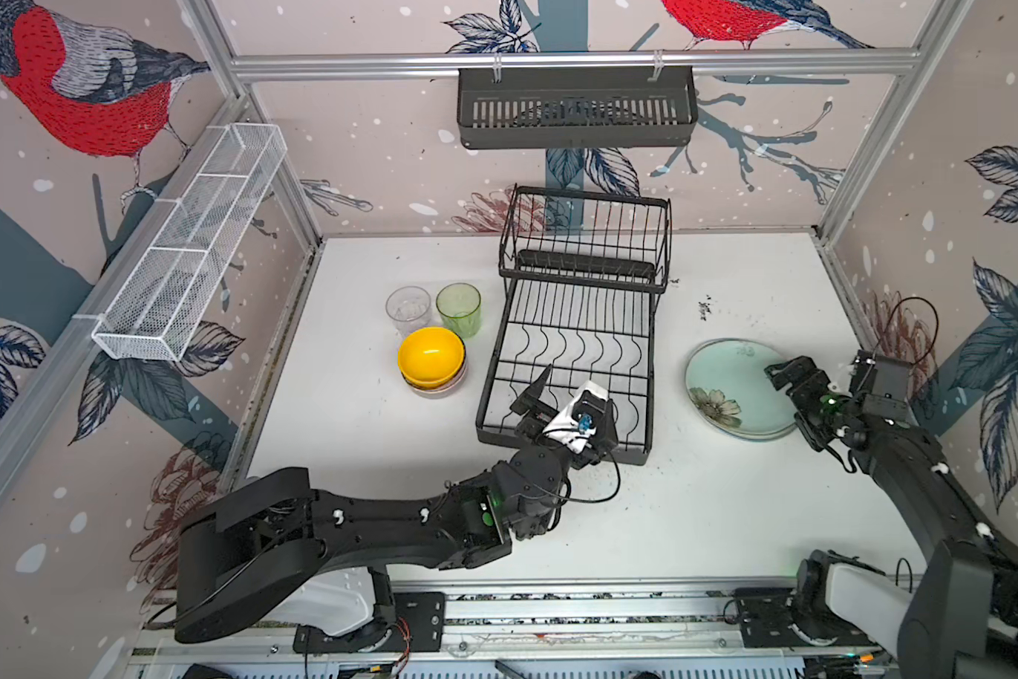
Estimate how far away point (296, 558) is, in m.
0.426
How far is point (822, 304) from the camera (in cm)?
111.4
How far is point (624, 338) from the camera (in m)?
1.032
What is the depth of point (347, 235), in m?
1.278
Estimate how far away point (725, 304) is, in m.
1.108
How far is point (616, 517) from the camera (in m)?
0.842
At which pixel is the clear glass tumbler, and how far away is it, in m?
(408, 307), 1.068 m
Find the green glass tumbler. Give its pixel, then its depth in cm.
(459, 305), 105.8 cm
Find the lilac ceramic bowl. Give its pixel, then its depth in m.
(454, 382), 0.914 m
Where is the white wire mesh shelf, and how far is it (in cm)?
(197, 223), 81.8 cm
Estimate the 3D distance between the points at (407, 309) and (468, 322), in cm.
15.0
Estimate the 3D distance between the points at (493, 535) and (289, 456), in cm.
47.0
